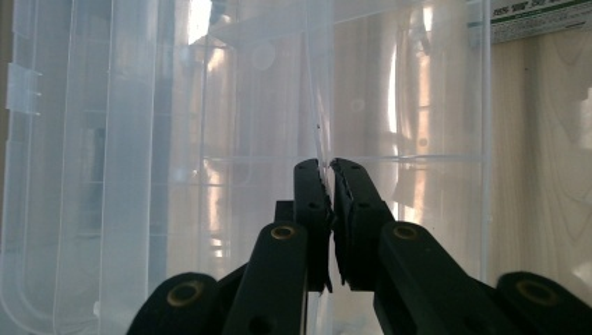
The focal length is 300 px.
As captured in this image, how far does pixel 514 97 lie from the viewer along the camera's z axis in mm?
237

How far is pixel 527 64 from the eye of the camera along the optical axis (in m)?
0.23

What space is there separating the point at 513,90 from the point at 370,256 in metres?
0.23

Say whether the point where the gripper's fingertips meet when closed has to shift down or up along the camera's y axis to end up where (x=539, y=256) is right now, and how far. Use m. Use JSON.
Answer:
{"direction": "down", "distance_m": 0.060}

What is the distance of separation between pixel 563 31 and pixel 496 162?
0.10 meters

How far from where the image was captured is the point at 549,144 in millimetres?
226

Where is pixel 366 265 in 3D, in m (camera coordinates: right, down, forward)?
(0.019, 0.027, 0.082)

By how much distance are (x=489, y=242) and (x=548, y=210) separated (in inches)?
1.87

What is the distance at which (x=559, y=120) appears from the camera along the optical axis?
0.22m

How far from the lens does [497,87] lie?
24.3cm

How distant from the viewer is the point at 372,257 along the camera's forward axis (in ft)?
0.27

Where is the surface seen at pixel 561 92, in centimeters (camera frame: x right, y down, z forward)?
(19.6, -5.5, 22.2)

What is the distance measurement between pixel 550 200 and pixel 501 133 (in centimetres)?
6.0

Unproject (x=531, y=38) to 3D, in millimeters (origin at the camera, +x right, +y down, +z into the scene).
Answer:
(180, -99, 231)

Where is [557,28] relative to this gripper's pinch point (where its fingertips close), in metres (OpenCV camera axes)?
(0.180, -0.108, 0.106)

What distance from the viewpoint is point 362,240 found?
0.268 feet

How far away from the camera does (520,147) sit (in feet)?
0.77

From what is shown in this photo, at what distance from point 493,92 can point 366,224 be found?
0.23 m

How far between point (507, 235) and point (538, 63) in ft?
0.44

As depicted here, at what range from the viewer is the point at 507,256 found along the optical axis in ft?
0.78

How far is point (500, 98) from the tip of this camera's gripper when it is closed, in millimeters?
211
